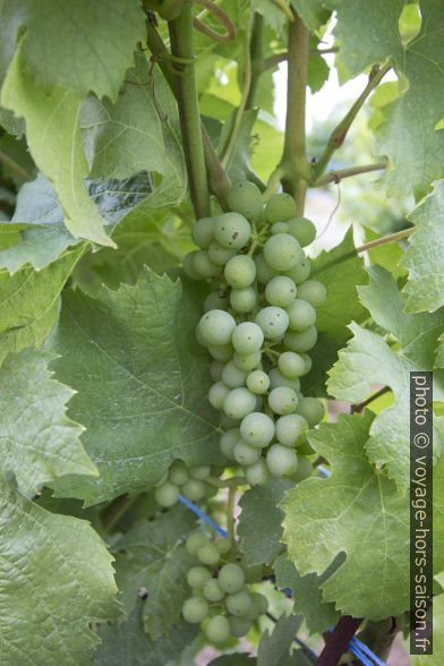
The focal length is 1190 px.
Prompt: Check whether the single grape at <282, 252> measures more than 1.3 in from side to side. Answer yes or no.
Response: No

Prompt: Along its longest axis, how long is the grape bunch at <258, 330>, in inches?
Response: 4.5

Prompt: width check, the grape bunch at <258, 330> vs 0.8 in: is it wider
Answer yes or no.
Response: Yes

